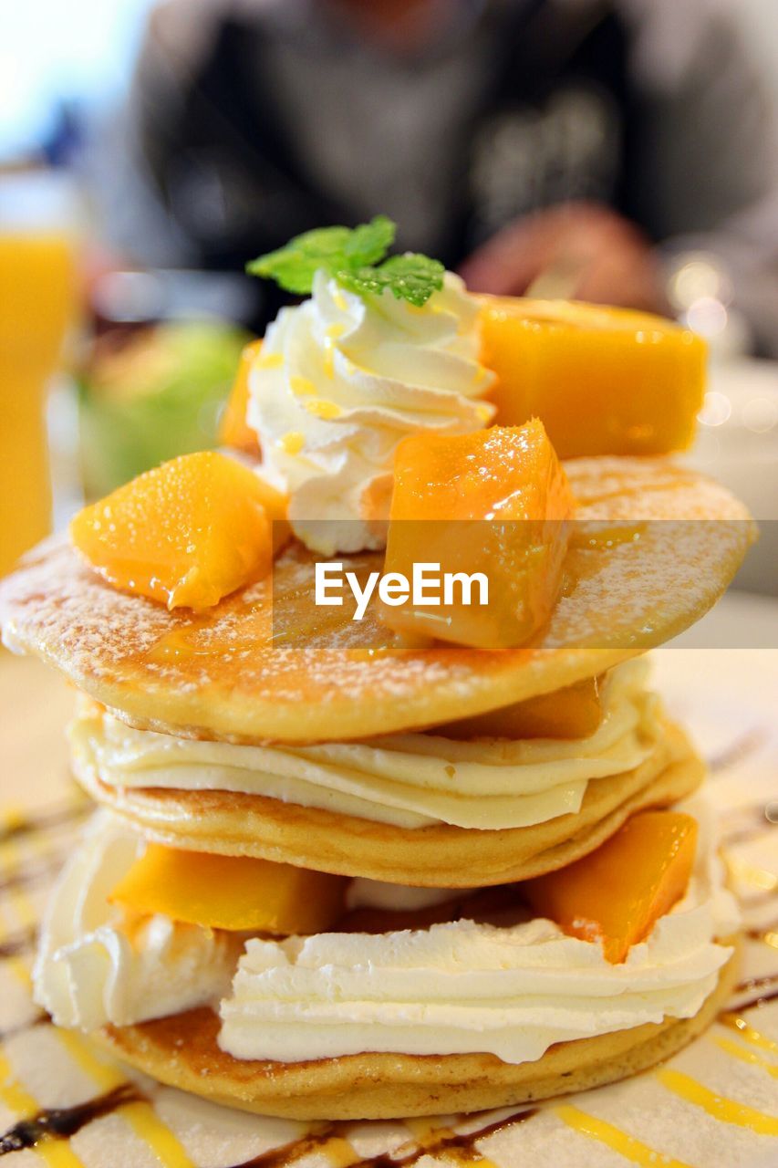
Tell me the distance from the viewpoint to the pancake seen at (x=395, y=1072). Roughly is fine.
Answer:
9 in
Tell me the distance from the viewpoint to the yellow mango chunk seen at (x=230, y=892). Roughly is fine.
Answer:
10 in
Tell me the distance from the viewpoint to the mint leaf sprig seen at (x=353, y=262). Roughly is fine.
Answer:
11 in
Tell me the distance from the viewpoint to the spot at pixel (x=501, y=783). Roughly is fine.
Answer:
9 in
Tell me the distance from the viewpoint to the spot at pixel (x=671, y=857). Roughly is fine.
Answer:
10 in
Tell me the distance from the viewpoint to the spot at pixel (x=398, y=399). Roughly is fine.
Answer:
10 in
